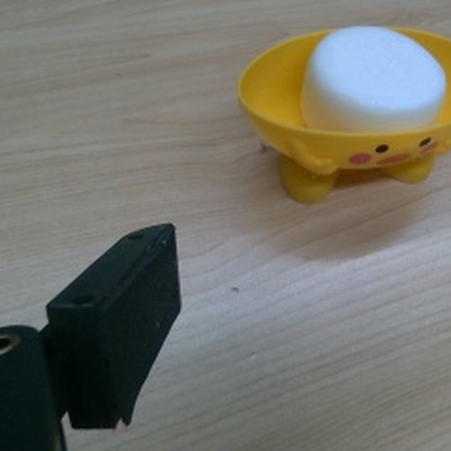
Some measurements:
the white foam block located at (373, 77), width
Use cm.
6.3

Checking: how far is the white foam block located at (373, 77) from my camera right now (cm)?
17.8

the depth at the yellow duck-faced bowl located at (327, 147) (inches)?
6.8

